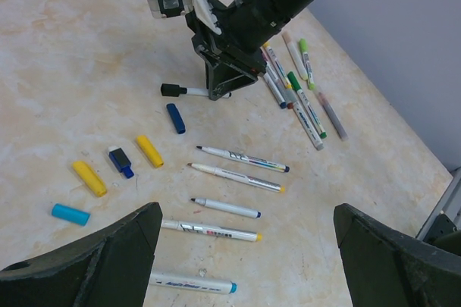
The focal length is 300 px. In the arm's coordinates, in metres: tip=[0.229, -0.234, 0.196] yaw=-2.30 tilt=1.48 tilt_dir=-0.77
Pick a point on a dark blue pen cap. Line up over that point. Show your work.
Dark blue pen cap: pixel (179, 125)
Going straight down, the gripper lands at: (173, 289)
Gap right in the image ~ -0.025 m (as if seen from straight overhead; perspective puts the point's pixel right of the landing spot)
Gap up in the image ~ 0.192 m
Image right, in the arm's axes = (cos(yaw), sin(yaw)) = (cos(-2.30), sin(-2.30)) = (-0.666, -0.746)
Image up, in the arm's axes = (-sin(yaw), cos(yaw)) = (0.746, -0.666)
Move = gap right * image right + gap up * image up = -0.025 * (-0.666, -0.746) + 0.192 * (0.746, -0.666) = (0.160, -0.109) m
Goal = tip + move = (0.229, -0.234) + (0.160, -0.109) = (0.389, -0.343) m
Distance to move = sqrt(0.160**2 + (-0.109)**2) = 0.194 m
Already lined up (within 0.02 m)? 0.194 >= 0.02, so no
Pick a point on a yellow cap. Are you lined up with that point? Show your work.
Yellow cap: pixel (81, 168)
Going straight down, the gripper lands at: (173, 289)
Gap right in the image ~ -0.111 m
Gap up in the image ~ 0.100 m
Image right, in the arm's axes = (cos(yaw), sin(yaw)) = (cos(-2.30), sin(-2.30)) = (-0.666, -0.746)
Image up, in the arm's axes = (-sin(yaw), cos(yaw)) = (0.746, -0.666)
Move = gap right * image right + gap up * image up = -0.111 * (-0.666, -0.746) + 0.100 * (0.746, -0.666) = (0.149, 0.016) m
Goal = tip + move = (0.229, -0.234) + (0.149, 0.016) = (0.378, -0.218) m
Distance to move = sqrt(0.149**2 + 0.016**2) = 0.150 m
Lined up (within 0.02 m)? 0.150 >= 0.02, so no
